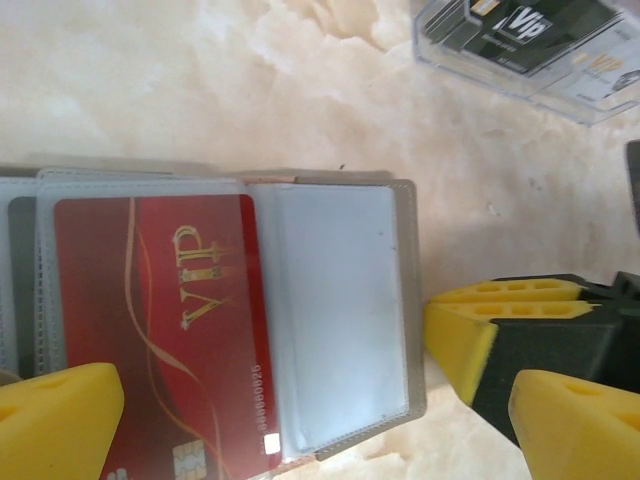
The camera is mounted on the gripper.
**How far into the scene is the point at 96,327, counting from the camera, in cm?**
10.3 cm or so.

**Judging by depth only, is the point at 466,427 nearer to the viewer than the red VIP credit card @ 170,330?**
nope

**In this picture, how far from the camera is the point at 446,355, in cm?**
I'd estimate 15.8 cm.

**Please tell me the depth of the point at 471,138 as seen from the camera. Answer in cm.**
Maybe 21.7 cm.

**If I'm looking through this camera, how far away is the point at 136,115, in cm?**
Roughly 12.4 cm from the viewpoint.

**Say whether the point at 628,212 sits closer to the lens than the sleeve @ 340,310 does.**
nope

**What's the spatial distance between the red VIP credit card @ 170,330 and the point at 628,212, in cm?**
My estimate is 37.7 cm.

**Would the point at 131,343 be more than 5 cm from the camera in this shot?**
yep

